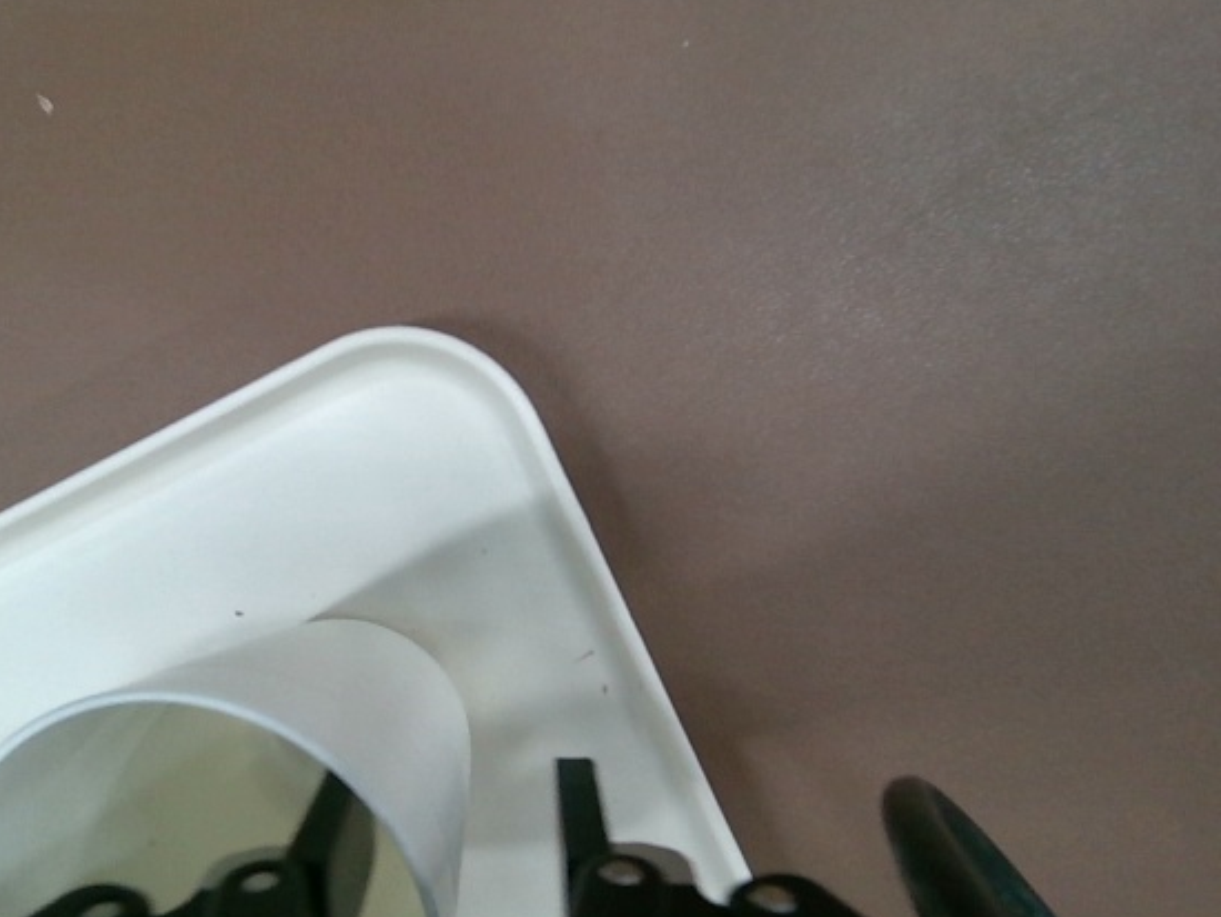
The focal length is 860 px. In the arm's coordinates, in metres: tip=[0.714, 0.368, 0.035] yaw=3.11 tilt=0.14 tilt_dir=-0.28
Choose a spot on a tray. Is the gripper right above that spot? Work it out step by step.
Tray: pixel (380, 485)
Where the gripper would land: (459, 802)
Offset right in the picture ≈ -0.022 m
Offset up in the picture ≈ 0.058 m
Picture right, in the arm's axes = (cos(yaw), sin(yaw)) = (cos(3.11), sin(3.11)) = (-1.000, 0.032)
Picture up, in the arm's axes = (-sin(yaw), cos(yaw)) = (-0.032, -1.000)
Move = offset right × picture right + offset up × picture up = -0.022 × (-1.000, 0.032) + 0.058 × (-0.032, -1.000) = (0.020, -0.059) m
Goal = tip + move = (0.714, 0.368) + (0.020, -0.059) = (0.734, 0.309) m
Distance to move = √(0.020² + (-0.059)²) = 0.062 m
Lined up (within 0.02 m)? 0.062 ≥ 0.02, so no
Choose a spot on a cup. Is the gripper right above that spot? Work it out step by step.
Cup: pixel (183, 769)
Where the gripper would land: (459, 802)
Offset right in the picture ≈ -0.060 m
Offset up in the picture ≈ 0.001 m
Picture right, in the arm's axes = (cos(yaw), sin(yaw)) = (cos(3.11), sin(3.11)) = (-1.000, 0.032)
Picture up, in the arm's axes = (-sin(yaw), cos(yaw)) = (-0.032, -1.000)
Move = offset right × picture right + offset up × picture up = -0.060 × (-1.000, 0.032) + 0.001 × (-0.032, -1.000) = (0.060, -0.003) m
Goal = tip + move = (0.714, 0.368) + (0.060, -0.003) = (0.774, 0.365) m
Distance to move = √(0.060² + (-0.003)²) = 0.060 m
Lined up (within 0.02 m)? 0.060 ≥ 0.02, so no
